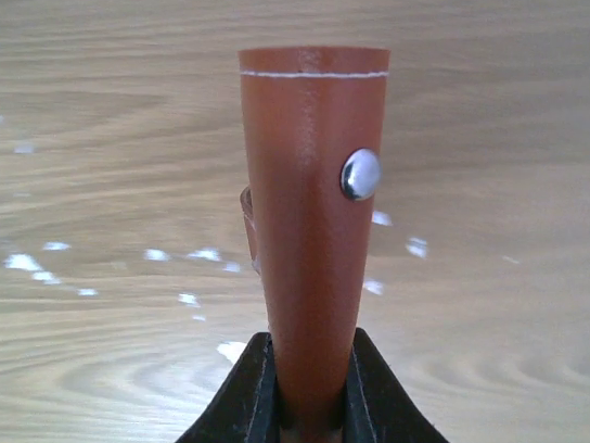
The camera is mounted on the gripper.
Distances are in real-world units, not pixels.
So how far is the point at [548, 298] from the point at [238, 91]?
17.0 centimetres
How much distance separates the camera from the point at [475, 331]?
19.4 centimetres
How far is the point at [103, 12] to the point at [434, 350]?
22.0 centimetres
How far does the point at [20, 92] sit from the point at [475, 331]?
24.1 centimetres
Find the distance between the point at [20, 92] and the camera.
20.1 centimetres
